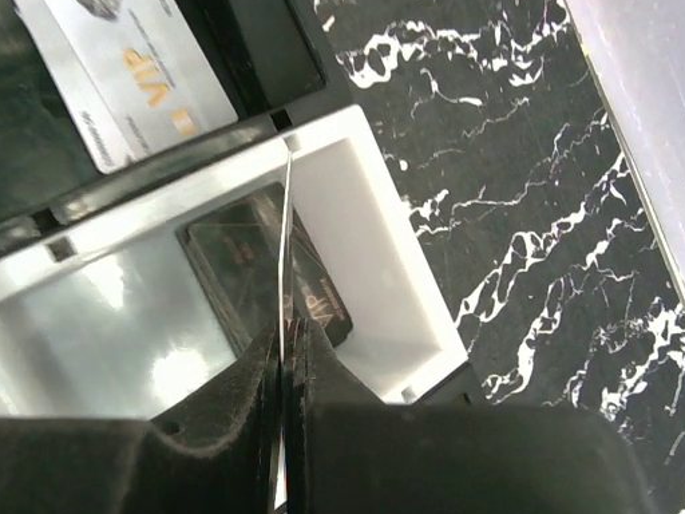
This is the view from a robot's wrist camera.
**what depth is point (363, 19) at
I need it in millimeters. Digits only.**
310

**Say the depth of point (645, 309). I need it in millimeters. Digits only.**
425

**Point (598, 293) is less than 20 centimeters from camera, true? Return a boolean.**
False

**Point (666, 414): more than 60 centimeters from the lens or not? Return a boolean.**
False

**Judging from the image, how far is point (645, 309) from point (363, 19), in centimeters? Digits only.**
31.3

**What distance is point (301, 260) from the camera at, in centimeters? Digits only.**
27.0

